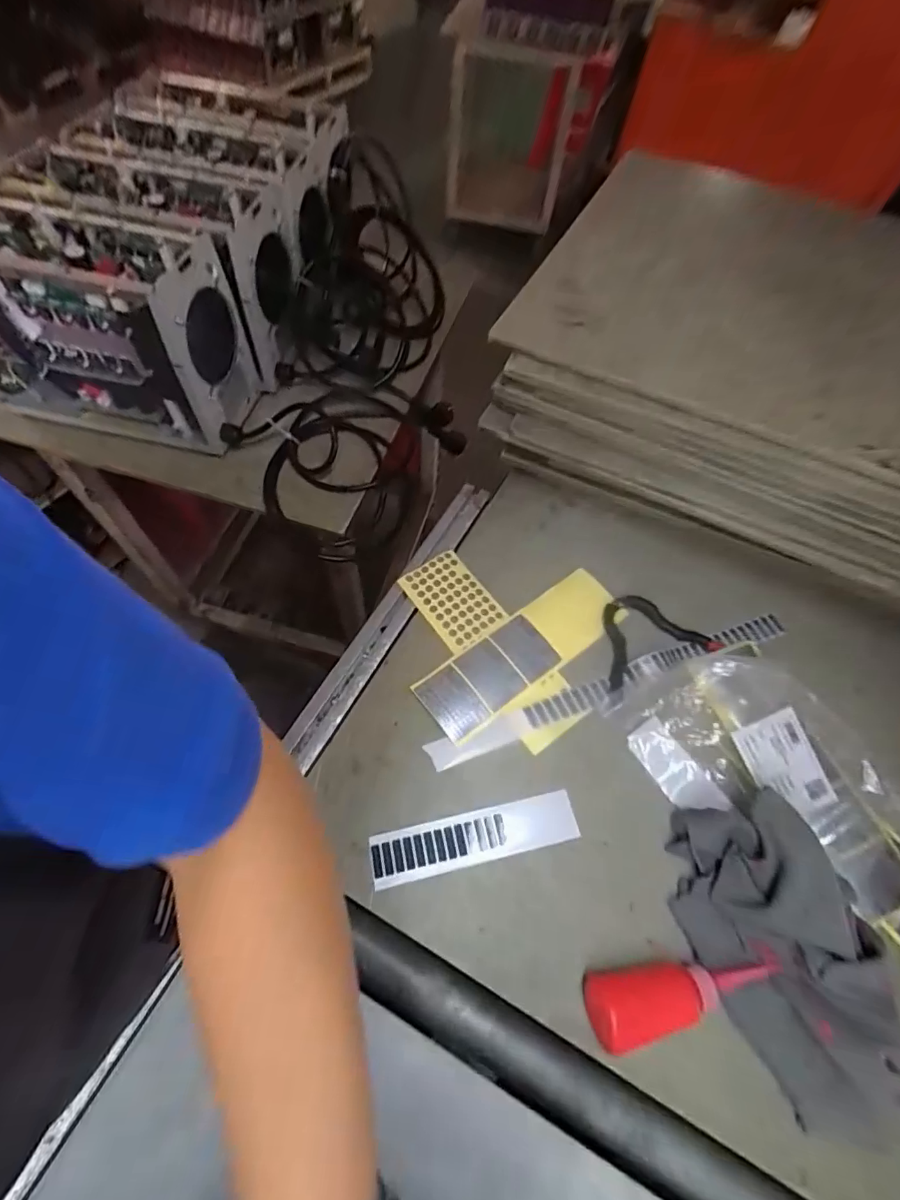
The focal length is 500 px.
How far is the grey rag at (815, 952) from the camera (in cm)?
42.1
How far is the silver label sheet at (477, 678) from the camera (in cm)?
56.1
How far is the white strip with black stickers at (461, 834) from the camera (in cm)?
48.0
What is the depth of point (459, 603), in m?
0.61
